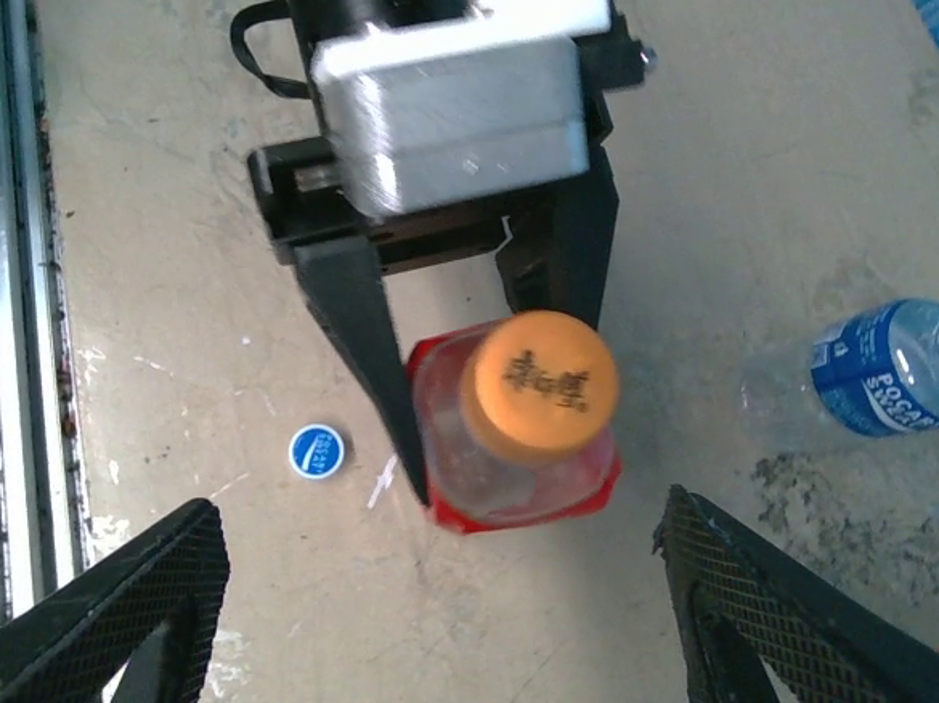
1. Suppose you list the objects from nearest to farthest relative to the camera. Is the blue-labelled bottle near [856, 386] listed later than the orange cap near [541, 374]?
yes
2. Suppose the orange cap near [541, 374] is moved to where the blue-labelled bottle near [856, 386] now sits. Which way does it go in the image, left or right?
right
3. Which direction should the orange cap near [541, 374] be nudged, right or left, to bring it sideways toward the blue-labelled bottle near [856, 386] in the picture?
right
